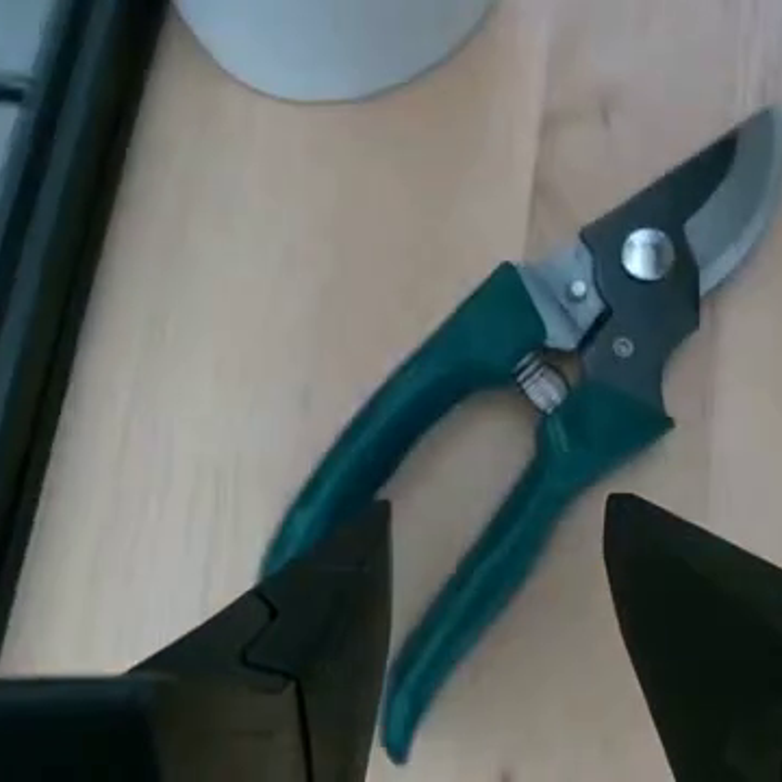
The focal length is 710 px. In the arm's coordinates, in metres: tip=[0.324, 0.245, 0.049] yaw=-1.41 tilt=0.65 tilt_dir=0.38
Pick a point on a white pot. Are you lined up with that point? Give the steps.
White pot: pixel (313, 51)
Spot straight below the gripper: (507, 542)
Gap right in the picture ≈ -0.042 m
Gap up in the picture ≈ 0.117 m
Picture right, in the arm's axes = (cos(yaw), sin(yaw)) = (cos(-1.41), sin(-1.41)) = (0.160, -0.987)
Picture up, in the arm's axes = (-sin(yaw), cos(yaw)) = (0.987, 0.160)
Move = gap right · picture right + gap up · picture up = -0.042 · (0.160, -0.987) + 0.117 · (0.987, 0.160) = (0.109, 0.060) m
New position = tip + move = (0.324, 0.245) + (0.109, 0.060) = (0.433, 0.305) m
Length of the move = √(0.109² + 0.060²) = 0.124 m
Lined up (within 0.02 m)? 0.124 ≥ 0.02, so no
